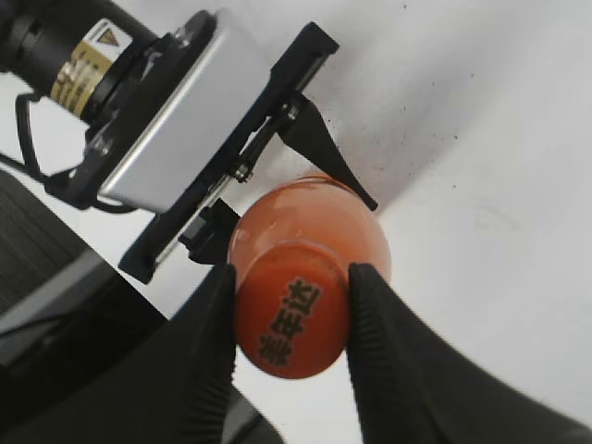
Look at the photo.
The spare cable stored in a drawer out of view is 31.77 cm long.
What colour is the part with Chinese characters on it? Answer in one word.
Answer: Orange
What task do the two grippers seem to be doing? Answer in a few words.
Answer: Opening a bottle
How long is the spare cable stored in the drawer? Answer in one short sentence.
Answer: The spare cable is 31.77 cm long.
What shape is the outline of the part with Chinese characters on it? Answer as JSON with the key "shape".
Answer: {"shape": "round"}
